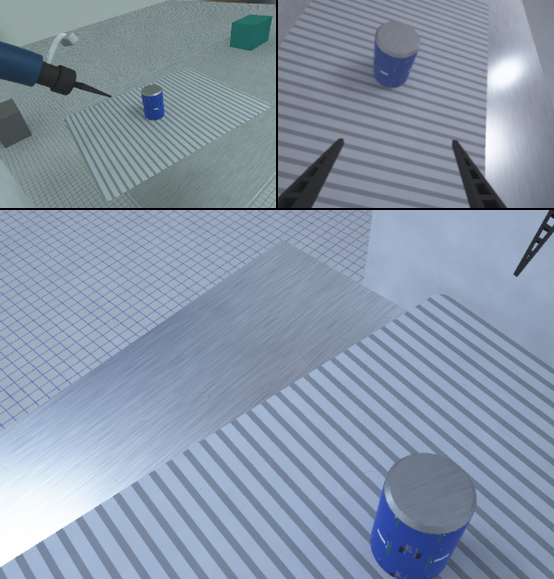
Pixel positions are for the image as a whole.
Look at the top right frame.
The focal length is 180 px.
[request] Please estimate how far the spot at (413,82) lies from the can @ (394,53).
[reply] The estimated distance from the can @ (394,53) to the spot at (413,82) is 12.4 centimetres.
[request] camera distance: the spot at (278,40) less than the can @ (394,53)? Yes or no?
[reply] No
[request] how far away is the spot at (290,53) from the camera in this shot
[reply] From the lens, the spot at (290,53) is about 35.3 centimetres away.
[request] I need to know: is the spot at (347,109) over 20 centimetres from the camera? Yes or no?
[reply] Yes
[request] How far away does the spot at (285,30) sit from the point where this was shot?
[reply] Along the camera's viewing axis, the spot at (285,30) is 37.1 centimetres out.
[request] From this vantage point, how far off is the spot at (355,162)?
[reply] Along the camera's viewing axis, the spot at (355,162) is 30.7 centimetres out.
